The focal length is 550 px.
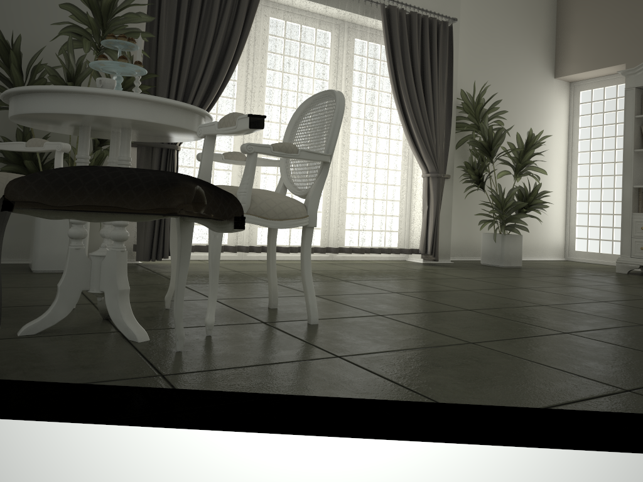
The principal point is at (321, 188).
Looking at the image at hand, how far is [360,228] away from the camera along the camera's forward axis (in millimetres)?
5464

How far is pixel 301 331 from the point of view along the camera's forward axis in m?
2.22

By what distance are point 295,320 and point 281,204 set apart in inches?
21.4

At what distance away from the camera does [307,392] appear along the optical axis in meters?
1.46

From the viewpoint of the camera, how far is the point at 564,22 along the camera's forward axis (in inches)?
298

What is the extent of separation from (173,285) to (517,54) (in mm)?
6139

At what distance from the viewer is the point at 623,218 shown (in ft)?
19.7

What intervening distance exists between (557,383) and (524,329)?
0.86m

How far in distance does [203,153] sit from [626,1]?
6.93 metres

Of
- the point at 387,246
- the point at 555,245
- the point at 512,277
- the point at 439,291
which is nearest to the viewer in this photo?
the point at 439,291

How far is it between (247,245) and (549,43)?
5289 millimetres

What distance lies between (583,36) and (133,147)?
596 centimetres

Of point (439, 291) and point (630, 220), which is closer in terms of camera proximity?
point (439, 291)

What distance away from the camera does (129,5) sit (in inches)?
143

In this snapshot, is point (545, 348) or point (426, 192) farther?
point (426, 192)

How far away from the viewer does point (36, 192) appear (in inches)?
60.9

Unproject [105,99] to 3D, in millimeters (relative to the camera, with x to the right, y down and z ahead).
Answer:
(-687, -283, 1762)

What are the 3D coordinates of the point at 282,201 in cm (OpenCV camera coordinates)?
(-16, 5, 227)

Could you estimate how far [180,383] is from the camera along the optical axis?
1.48 m

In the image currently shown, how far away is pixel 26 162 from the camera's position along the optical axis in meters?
3.59

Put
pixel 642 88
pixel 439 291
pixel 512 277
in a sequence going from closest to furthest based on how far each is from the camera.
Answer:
pixel 439 291 → pixel 512 277 → pixel 642 88

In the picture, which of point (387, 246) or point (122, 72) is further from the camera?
point (387, 246)

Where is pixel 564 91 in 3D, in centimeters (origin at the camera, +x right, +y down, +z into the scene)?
(339, -135, 775)
